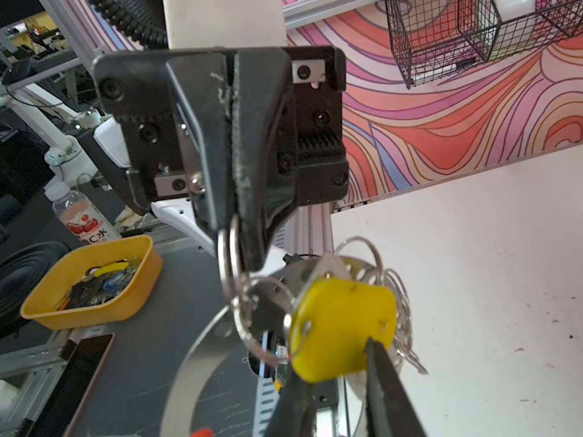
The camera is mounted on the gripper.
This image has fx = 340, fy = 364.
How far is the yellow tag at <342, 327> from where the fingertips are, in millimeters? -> 16
